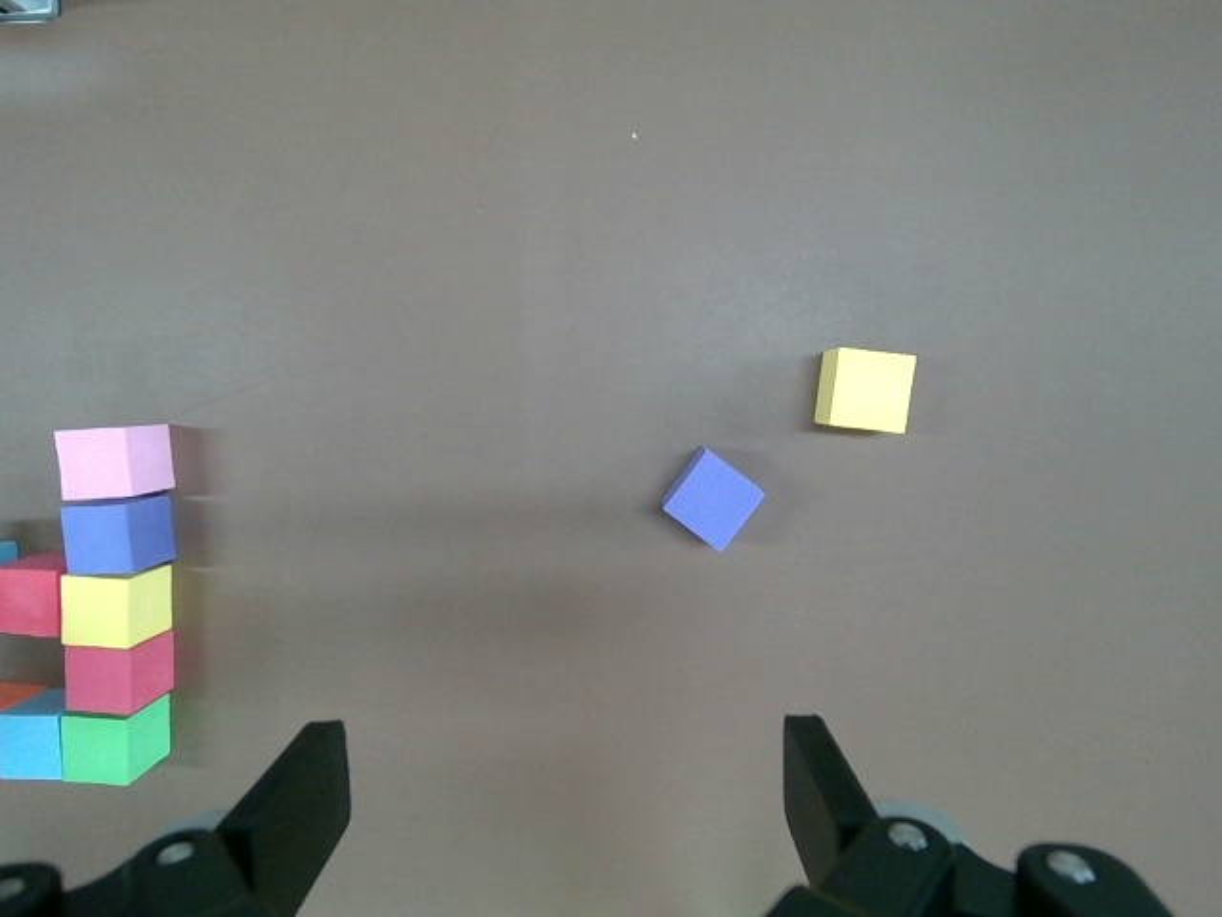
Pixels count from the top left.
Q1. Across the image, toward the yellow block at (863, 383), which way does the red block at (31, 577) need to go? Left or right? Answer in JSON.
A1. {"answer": "right"}

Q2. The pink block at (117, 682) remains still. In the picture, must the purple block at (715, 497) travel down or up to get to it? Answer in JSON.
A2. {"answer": "down"}

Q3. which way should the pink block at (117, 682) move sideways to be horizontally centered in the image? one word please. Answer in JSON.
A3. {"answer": "right"}

